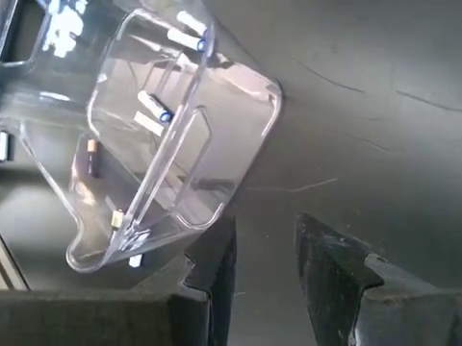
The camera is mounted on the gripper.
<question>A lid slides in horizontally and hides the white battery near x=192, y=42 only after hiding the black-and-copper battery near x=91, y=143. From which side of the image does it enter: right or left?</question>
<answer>left</answer>
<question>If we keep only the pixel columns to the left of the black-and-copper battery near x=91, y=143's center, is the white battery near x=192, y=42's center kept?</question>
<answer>no</answer>
